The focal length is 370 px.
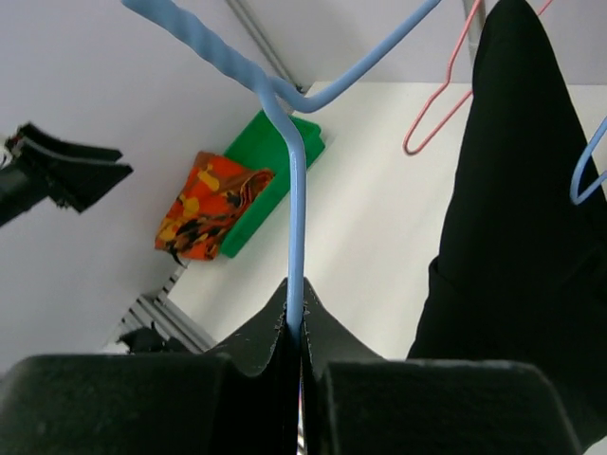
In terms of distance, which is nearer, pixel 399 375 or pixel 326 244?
pixel 399 375

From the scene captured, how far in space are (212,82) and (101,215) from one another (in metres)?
0.42

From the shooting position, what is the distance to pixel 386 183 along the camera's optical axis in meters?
0.73

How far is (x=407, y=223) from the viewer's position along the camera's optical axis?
65.7 cm

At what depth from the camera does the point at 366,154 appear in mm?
793

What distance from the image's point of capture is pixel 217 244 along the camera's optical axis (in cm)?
78.2

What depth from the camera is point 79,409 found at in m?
0.03

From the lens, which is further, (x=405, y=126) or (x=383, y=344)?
(x=405, y=126)

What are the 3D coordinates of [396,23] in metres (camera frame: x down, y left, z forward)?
(-0.402, -0.181, 0.713)

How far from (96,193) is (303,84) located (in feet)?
2.51

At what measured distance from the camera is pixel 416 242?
629 millimetres

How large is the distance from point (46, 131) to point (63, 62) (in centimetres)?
13.7

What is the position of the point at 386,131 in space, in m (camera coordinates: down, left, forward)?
(-0.214, -0.178, 0.797)

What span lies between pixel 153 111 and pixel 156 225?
0.28m

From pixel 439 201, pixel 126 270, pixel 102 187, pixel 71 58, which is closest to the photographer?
pixel 102 187

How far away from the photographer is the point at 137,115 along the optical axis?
0.83 m

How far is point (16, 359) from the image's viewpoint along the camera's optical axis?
2.626 ft
